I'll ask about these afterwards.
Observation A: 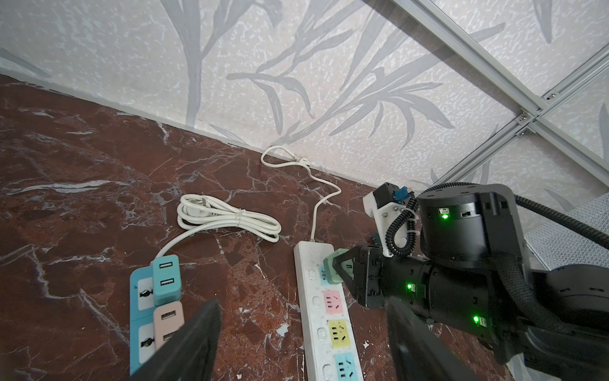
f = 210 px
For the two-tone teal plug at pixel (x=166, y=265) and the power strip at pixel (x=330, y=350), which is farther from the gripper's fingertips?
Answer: the power strip
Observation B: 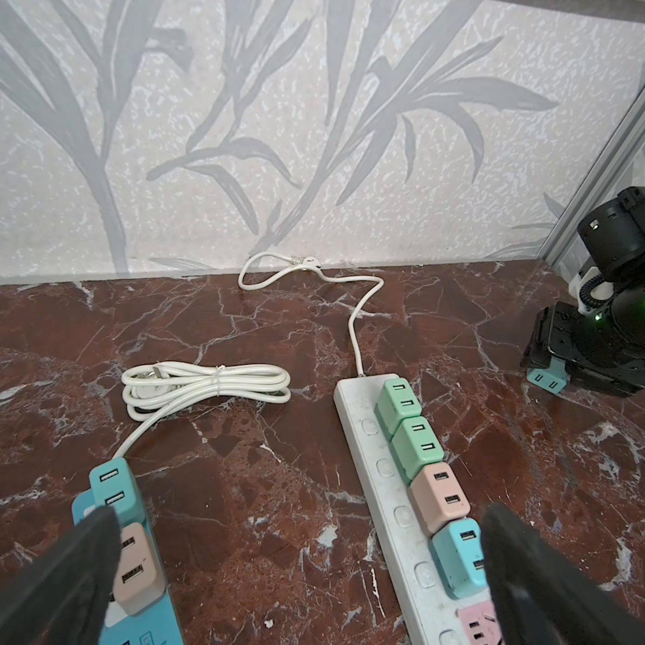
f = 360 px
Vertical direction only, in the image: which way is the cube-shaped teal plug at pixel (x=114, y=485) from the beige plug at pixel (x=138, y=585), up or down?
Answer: up
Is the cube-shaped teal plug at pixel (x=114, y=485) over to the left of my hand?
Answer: yes
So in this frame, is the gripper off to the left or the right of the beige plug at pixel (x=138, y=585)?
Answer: right
